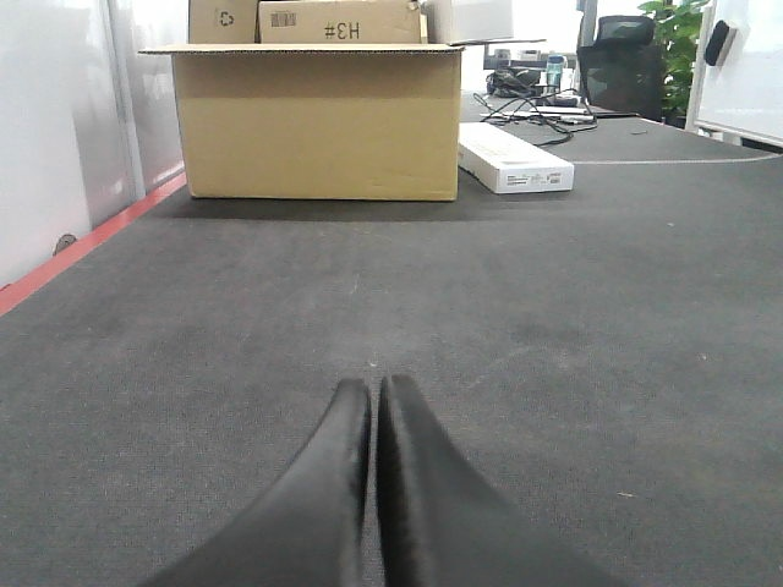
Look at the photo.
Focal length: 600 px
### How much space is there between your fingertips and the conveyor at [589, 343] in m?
0.449

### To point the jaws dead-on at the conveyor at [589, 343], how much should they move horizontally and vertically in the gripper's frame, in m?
0.187 right, then 0.185 down

